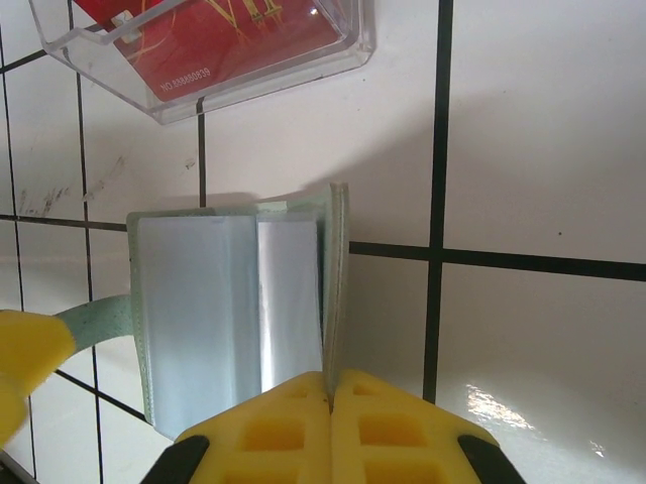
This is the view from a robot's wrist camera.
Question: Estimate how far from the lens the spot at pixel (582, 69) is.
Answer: Approximately 9.0 centimeters.

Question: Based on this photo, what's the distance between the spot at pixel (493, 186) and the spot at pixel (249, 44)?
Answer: Approximately 8.6 centimeters.

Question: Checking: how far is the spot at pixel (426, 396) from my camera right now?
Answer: Approximately 11.9 centimeters.

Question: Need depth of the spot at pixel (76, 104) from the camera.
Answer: Approximately 21.7 centimeters.

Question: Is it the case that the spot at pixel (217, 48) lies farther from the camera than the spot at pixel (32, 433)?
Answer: No.

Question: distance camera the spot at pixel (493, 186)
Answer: Approximately 10.3 centimeters.

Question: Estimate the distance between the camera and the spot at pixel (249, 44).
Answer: Approximately 12.5 centimeters.

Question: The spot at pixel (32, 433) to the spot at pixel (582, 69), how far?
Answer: Approximately 39.2 centimeters.

